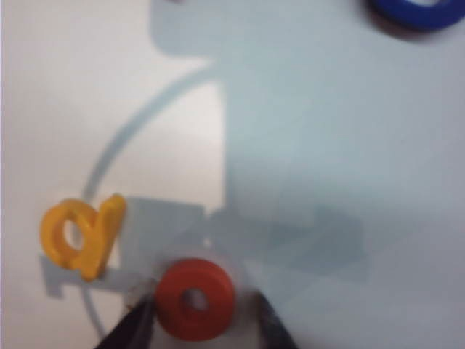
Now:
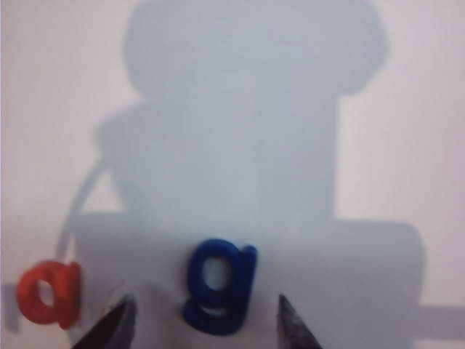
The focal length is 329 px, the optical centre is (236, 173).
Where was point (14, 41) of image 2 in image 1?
out of view
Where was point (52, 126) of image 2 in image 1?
out of view
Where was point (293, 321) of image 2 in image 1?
on the gripper
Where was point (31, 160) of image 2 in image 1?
out of view
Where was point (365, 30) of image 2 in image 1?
out of view
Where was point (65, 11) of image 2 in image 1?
out of view
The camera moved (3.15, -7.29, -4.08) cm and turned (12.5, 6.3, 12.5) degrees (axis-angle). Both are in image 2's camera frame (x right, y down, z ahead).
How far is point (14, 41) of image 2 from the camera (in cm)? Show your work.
Match in image 1: out of view, so can't triangulate
Estimated depth: about 11.1 cm
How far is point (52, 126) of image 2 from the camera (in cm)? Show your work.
Match in image 1: out of view, so can't triangulate
Estimated depth: about 11.4 cm
